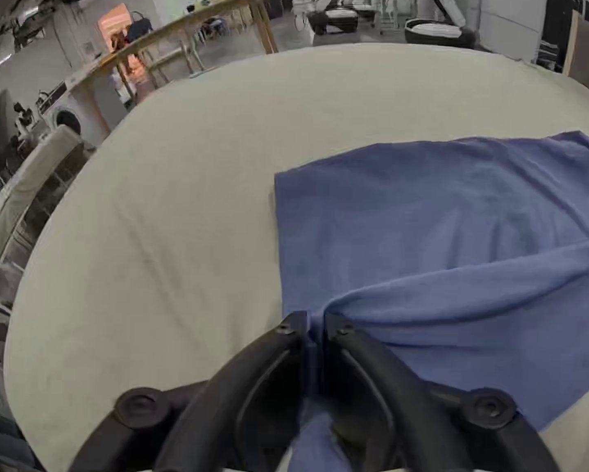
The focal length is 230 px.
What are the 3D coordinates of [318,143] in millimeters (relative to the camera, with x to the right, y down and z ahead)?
(30, -120, 285)

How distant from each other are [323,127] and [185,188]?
8.31 inches

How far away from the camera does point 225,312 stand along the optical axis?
187 millimetres

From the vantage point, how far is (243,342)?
0.17 m

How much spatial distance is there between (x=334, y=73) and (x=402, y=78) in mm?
153

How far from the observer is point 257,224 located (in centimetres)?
23.1

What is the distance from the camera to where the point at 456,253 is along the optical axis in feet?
0.52

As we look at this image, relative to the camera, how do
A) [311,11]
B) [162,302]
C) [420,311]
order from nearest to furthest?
[420,311] → [162,302] → [311,11]

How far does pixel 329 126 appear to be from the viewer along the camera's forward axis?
0.30 metres

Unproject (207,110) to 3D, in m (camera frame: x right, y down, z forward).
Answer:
(-0.195, -0.266, 0.437)

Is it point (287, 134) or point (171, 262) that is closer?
point (171, 262)

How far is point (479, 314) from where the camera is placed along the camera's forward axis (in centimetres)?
12.9

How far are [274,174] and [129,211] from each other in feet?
0.78

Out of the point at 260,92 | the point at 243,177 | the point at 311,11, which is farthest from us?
the point at 311,11

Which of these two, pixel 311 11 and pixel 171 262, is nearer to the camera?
pixel 171 262

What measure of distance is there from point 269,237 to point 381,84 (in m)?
0.37

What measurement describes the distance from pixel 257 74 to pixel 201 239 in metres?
0.52

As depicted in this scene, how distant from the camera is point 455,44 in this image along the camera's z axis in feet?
4.15

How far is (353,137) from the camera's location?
279 mm

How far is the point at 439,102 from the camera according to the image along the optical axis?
29.8cm

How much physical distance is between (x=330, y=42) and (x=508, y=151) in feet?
10.02

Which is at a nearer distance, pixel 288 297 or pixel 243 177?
pixel 288 297

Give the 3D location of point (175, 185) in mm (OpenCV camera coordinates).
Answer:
(-173, -68, 303)
